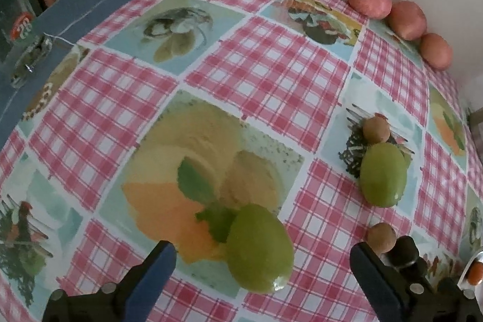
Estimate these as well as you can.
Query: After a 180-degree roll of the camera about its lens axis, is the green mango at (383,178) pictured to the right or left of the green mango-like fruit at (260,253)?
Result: Left
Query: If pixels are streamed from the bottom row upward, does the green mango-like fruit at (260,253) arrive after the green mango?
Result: No
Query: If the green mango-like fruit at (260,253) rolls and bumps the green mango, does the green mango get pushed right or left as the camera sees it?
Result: Right
